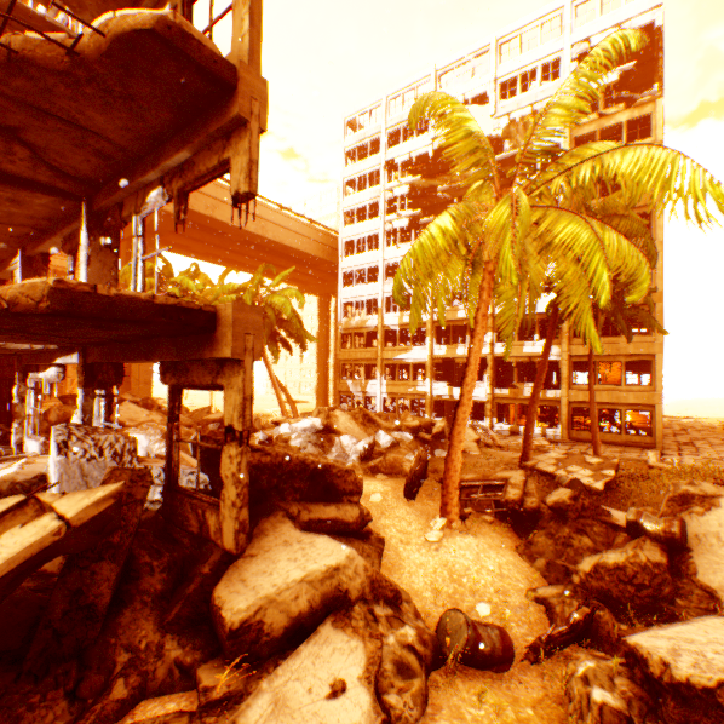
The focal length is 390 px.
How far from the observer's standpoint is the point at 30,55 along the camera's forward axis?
4514 mm

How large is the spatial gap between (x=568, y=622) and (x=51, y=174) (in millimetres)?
11051

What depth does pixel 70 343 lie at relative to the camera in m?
6.53

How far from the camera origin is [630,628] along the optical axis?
542 centimetres

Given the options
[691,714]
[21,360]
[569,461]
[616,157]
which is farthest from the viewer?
[569,461]

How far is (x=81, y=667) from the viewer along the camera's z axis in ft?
12.5

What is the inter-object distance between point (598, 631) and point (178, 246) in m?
42.4

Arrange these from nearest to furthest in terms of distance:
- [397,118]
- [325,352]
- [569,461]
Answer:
[569,461], [397,118], [325,352]

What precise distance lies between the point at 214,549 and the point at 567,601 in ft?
17.8

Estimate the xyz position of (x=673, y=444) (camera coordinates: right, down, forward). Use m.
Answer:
(19.66, 5.27, 24.47)

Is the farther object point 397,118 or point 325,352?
point 325,352

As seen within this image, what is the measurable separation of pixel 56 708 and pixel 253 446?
3.50m

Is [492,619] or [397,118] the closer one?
[492,619]

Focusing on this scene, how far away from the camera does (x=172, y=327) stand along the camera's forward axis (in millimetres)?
4562

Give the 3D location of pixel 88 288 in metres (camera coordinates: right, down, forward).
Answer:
(-2.68, -0.71, 3.81)

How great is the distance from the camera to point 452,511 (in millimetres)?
8874

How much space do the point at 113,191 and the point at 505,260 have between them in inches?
275

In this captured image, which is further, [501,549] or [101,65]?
[501,549]

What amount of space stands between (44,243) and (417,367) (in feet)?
141

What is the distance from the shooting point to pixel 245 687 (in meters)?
3.77

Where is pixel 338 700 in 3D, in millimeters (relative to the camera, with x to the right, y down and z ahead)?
(-215, 3057, 3425)

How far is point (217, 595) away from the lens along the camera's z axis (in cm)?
436

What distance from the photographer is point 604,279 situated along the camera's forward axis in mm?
5994
